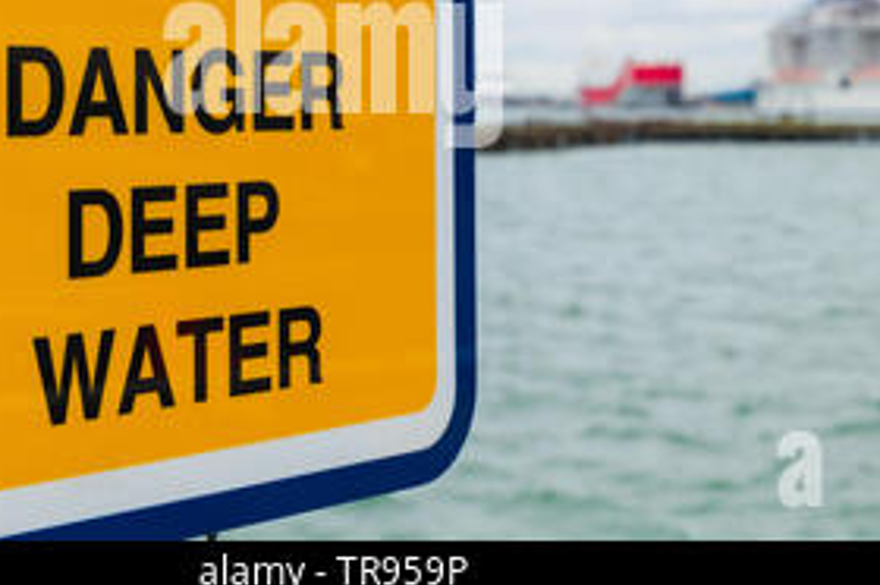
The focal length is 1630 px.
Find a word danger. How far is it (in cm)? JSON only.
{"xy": [171, 92], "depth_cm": 68.1}
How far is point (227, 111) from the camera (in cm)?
69.9
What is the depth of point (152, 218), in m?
0.676
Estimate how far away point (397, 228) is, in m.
0.765
